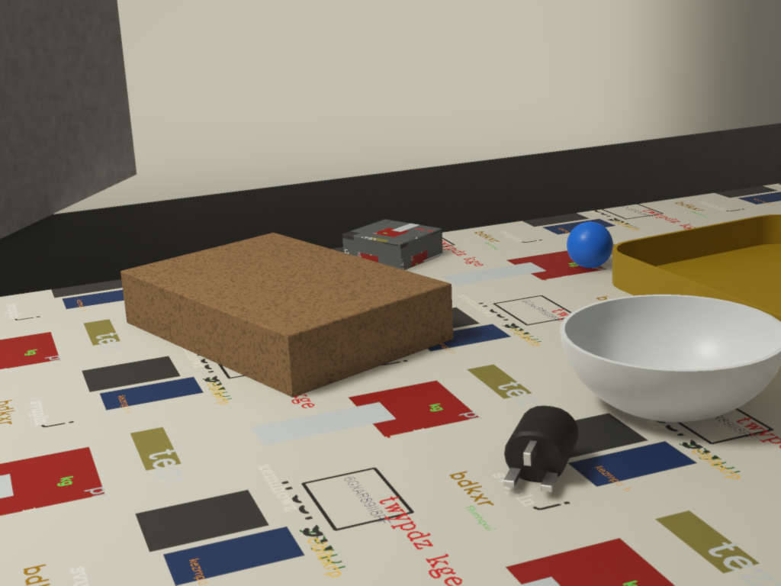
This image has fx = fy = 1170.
what is distance of the box at 394,243 to the camera
Answer in a sentence.
Its depth is about 1103 mm.
From this vantage point, how far off is the ball at 589,244? Tell me briefly.
1068 mm.
what is distance of pixel 763,196 to the camera
Tell me briefly.
Around 1322 mm.
How far would I have to move to get from the box at 394,243 to the ball at 589,244 in a straight line? Tell me briefly.
Straight line: 182 mm.
